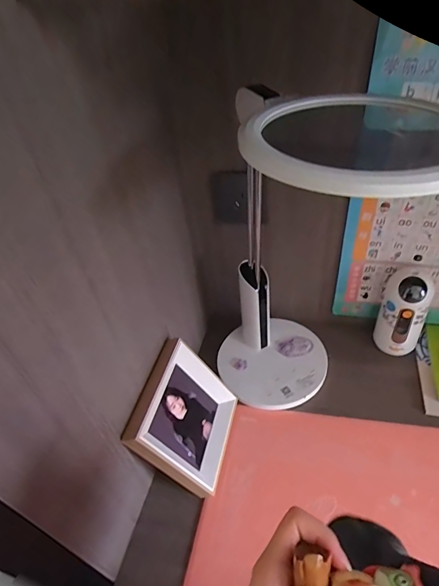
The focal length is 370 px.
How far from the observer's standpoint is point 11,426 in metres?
0.319

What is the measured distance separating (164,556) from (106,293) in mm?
373

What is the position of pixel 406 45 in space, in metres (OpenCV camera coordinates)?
(0.237, -0.311, 0.468)

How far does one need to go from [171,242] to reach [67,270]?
0.225 m

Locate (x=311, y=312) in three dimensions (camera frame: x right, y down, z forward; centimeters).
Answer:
(19.9, 4.3, 78.8)

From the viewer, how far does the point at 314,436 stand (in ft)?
2.003

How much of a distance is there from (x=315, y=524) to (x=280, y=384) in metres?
0.475

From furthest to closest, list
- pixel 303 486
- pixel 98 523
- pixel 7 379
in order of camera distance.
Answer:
pixel 303 486 → pixel 98 523 → pixel 7 379

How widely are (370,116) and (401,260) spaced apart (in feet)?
0.853

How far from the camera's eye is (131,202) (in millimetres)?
470

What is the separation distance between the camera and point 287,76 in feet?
1.779

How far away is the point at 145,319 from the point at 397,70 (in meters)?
0.475

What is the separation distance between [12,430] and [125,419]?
0.188 m

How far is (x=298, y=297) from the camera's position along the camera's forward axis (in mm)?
777

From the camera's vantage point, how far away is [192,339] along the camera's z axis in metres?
0.723

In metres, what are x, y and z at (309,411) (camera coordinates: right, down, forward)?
(0.162, 0.213, 0.641)

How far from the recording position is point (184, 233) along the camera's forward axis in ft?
2.087

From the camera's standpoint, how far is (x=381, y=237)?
2.098ft

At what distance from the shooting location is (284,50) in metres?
0.520

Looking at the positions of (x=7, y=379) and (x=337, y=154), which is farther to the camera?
(x=337, y=154)

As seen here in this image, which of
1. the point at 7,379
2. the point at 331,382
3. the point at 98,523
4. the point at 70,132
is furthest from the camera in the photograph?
the point at 331,382

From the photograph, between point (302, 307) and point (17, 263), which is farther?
point (302, 307)
